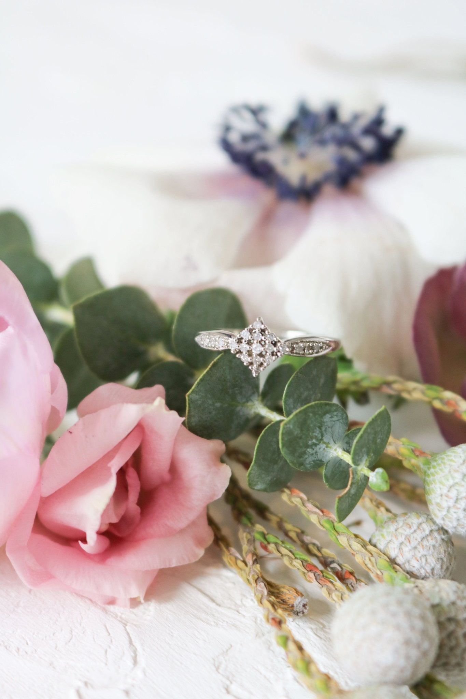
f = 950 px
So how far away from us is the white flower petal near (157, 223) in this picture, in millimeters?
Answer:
170
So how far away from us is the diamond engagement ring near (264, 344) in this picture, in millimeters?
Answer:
140
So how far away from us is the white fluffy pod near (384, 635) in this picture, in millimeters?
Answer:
103
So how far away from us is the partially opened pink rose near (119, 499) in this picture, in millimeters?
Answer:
126
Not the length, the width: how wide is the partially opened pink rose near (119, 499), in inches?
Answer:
1
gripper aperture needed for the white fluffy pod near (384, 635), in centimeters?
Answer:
1
